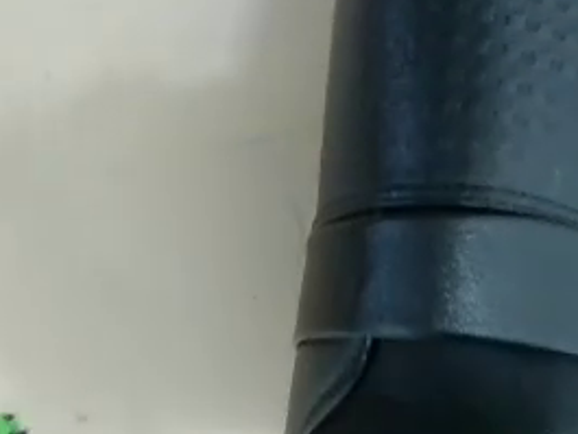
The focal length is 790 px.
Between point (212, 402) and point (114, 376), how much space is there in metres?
0.034

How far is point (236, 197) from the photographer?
8.65 inches

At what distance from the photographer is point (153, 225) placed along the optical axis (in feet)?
0.737

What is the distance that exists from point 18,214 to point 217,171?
6.2cm

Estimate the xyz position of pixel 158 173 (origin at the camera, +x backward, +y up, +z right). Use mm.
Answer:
(-217, 12, -36)

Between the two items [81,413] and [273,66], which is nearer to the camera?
[273,66]

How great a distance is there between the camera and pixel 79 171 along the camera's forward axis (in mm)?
218

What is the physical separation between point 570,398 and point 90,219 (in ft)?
0.476

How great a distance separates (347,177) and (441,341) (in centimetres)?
3.7

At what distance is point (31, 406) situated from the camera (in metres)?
0.261

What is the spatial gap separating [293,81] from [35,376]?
13.4cm

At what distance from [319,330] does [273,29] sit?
84 millimetres

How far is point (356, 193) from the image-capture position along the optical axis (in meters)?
0.147

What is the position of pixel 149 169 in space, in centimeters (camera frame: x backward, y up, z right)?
(-21.6, 1.3, -3.8)

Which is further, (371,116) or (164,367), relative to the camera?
(164,367)

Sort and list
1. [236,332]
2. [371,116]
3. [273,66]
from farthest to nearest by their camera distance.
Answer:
[236,332], [273,66], [371,116]

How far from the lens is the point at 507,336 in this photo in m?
0.127

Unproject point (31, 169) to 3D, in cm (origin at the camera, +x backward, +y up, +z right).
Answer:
(-21.8, 1.4, -7.3)

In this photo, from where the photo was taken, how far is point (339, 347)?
0.470 feet

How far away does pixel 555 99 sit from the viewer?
0.135 metres

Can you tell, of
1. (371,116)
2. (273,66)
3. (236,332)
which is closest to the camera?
(371,116)

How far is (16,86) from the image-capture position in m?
0.206

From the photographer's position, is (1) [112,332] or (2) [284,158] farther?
(1) [112,332]
